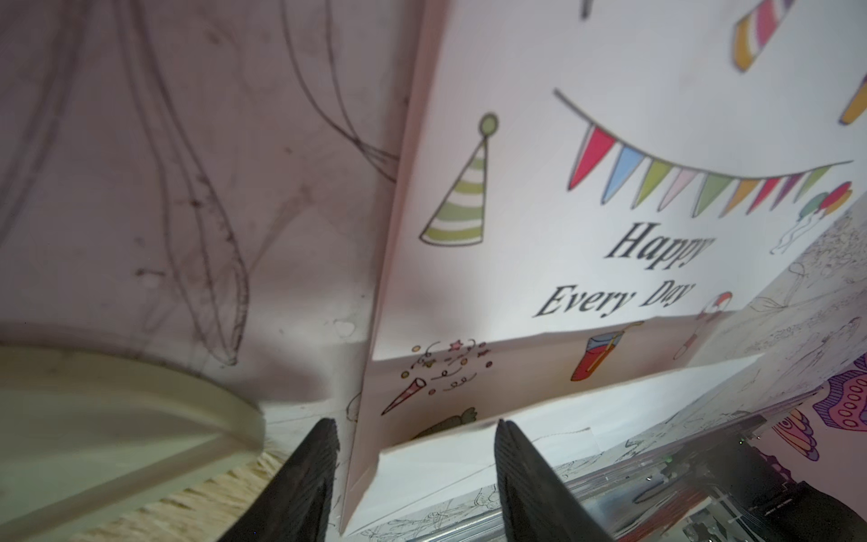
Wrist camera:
Report the paper bag near (562, 235)'s offset above or below the gripper's aim line in the end effector's frame.
up by 5.7cm
What's the sideways correction so the jaws line up with the paper bag near (562, 235)?
right by 4.0cm
What's the forward offset of the paper bag near (562, 235) from the fingertips along the tool axis?
1.8cm
